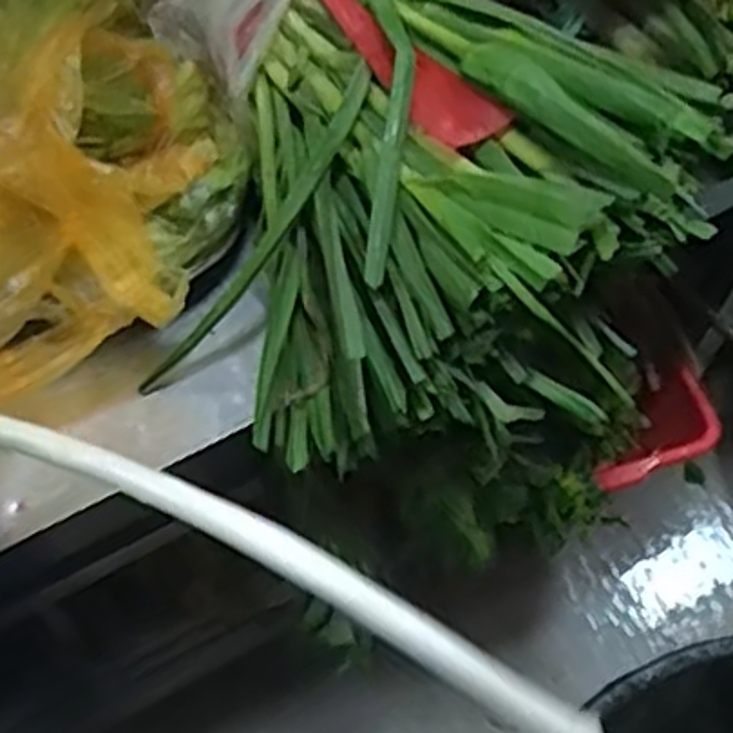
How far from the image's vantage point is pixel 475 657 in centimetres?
52.9

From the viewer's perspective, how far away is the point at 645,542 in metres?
1.620

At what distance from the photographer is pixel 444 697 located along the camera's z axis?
4.683 ft

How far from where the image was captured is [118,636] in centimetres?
118.5

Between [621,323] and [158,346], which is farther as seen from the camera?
[621,323]

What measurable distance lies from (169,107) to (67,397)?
0.744ft

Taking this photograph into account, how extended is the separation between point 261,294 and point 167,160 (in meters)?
0.124

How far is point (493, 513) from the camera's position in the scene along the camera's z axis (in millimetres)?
995

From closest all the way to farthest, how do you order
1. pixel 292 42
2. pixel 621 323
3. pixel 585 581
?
pixel 292 42 < pixel 621 323 < pixel 585 581

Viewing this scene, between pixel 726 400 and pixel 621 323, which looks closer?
pixel 621 323

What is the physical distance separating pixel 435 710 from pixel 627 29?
0.936 metres

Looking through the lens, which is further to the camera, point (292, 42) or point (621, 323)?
point (621, 323)

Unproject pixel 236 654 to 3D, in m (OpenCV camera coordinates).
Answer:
(-0.171, 0.376, 1.318)

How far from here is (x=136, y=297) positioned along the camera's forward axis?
691 mm

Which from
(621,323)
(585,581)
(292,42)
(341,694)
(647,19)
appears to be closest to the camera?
(292,42)

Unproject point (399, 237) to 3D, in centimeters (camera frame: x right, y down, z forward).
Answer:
(2.1, -8.4, 68.6)

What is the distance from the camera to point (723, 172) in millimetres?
880

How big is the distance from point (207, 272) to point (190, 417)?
4.48 inches

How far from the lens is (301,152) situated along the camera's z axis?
2.488 feet

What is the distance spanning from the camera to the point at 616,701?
722 mm

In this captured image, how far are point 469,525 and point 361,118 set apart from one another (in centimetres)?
42.8

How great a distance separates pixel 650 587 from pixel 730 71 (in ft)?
3.211

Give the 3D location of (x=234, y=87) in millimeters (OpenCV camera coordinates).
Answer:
(-101, -211, 788)
